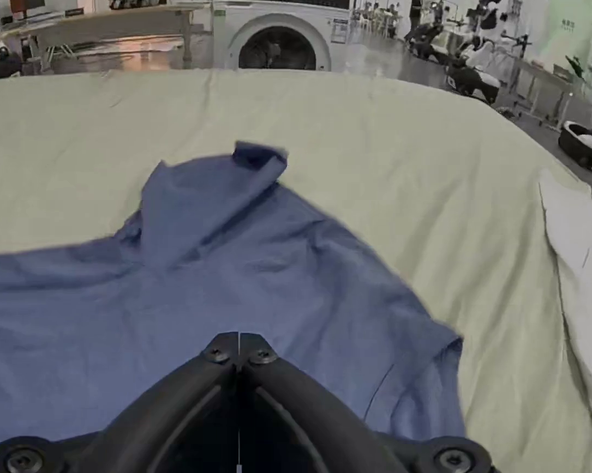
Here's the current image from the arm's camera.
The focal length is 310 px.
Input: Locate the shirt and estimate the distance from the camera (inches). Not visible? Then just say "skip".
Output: (54, 320), 7.3 in
